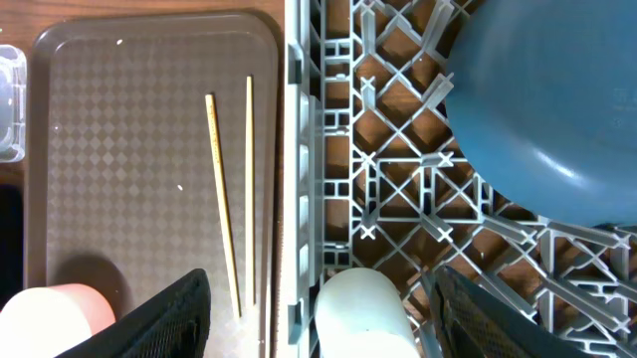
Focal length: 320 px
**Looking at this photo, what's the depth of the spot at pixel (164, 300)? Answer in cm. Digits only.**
7.4

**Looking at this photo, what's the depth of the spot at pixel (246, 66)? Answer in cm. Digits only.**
33.5

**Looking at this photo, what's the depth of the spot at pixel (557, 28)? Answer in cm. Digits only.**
19.8

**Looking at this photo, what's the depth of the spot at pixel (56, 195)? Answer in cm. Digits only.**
38.0

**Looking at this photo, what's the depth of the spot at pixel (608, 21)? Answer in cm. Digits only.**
19.1

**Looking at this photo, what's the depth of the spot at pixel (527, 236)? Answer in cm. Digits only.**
21.6

